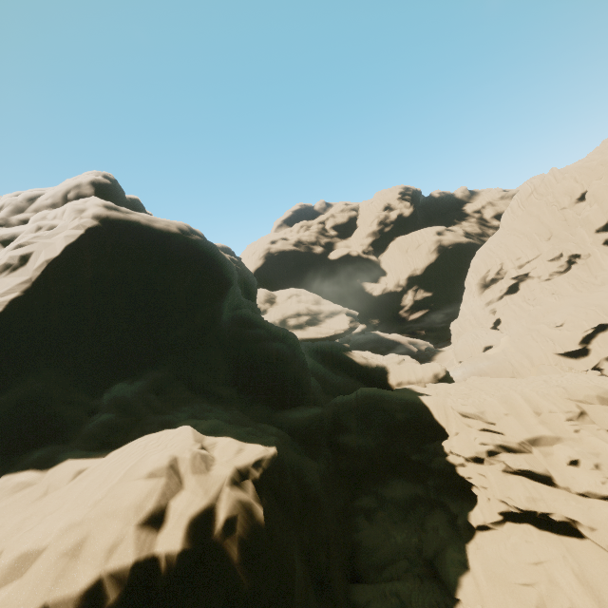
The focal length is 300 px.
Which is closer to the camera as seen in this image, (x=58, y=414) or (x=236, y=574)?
(x=236, y=574)

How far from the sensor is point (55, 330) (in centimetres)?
1564

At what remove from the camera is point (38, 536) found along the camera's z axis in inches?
290

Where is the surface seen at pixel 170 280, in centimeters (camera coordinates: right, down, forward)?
(-895, -156, 2039)

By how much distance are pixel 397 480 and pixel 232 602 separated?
1082cm

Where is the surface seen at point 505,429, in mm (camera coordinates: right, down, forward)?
(8669, 5405, 13055)

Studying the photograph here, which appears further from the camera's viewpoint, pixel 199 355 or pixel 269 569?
pixel 199 355

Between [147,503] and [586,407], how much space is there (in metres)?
17.3

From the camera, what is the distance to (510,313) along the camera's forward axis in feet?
202

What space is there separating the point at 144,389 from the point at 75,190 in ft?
78.2

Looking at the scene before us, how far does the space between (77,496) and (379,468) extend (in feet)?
44.3

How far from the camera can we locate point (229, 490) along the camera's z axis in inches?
339

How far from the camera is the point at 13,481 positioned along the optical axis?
9.23 meters

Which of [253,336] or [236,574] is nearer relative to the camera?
[236,574]

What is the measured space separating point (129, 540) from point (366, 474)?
1247 centimetres

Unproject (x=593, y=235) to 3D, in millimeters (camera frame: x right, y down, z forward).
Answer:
(46686, -11116, 49062)

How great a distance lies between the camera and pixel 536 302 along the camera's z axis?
57.0 m

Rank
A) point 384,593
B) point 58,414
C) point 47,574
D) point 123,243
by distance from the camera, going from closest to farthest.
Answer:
point 47,574, point 384,593, point 58,414, point 123,243

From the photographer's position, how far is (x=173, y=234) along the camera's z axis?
23719mm

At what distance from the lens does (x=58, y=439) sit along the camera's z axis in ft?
38.0

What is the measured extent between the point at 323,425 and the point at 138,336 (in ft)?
41.0

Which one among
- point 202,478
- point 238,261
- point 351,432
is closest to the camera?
point 202,478

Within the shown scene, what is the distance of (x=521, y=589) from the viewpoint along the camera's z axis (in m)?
8.98
